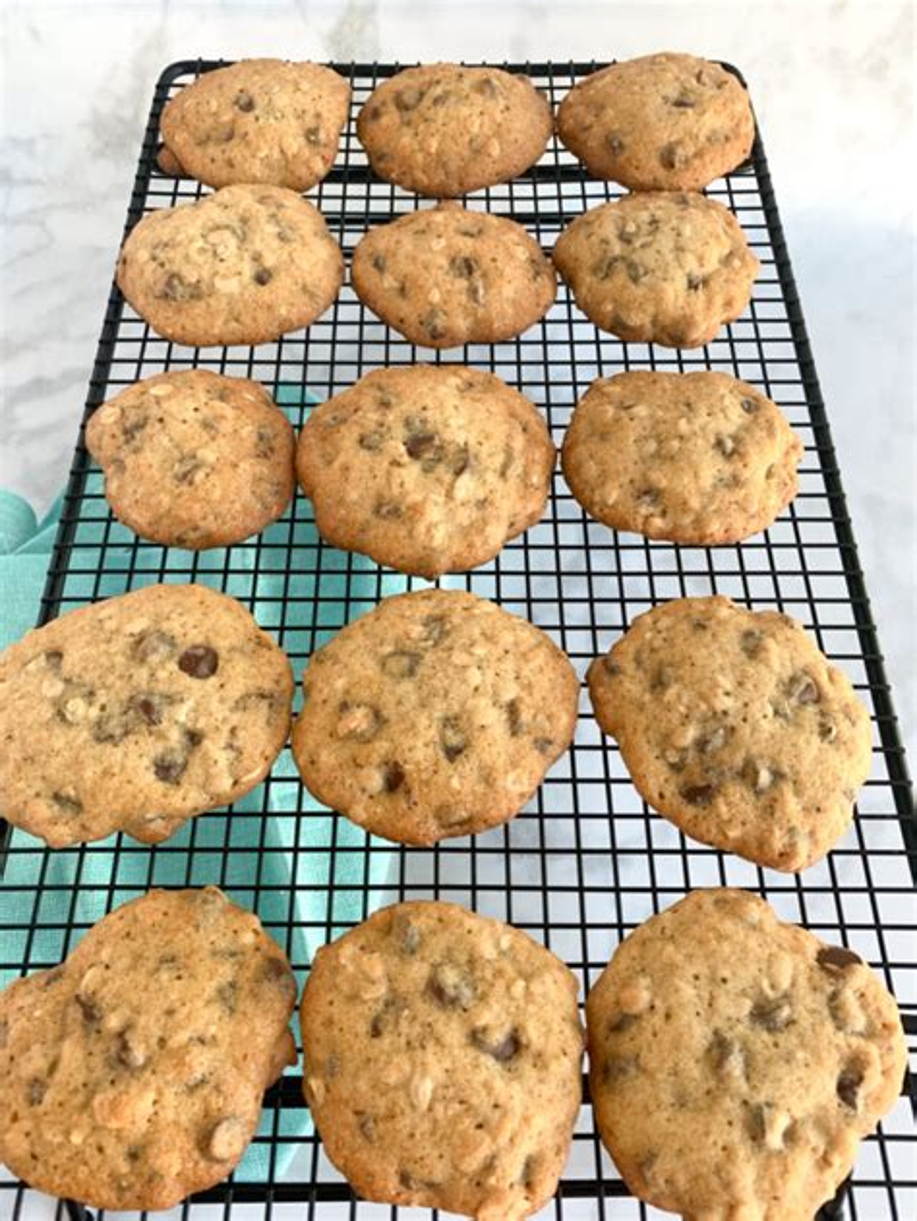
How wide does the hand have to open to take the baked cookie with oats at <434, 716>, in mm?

The baked cookie with oats at <434, 716>: about 73 mm.

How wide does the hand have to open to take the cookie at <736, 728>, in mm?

The cookie at <736, 728>: about 74 mm.

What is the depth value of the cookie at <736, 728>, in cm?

Estimated at 45.3 cm.

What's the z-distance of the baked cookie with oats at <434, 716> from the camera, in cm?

Estimated at 45.6 cm.

